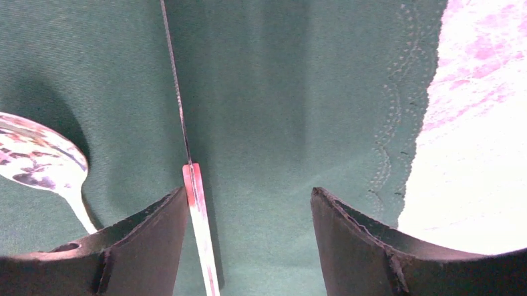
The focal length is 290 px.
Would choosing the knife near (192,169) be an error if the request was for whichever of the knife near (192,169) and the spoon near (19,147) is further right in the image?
No.

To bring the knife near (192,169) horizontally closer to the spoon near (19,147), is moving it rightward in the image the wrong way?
Yes.

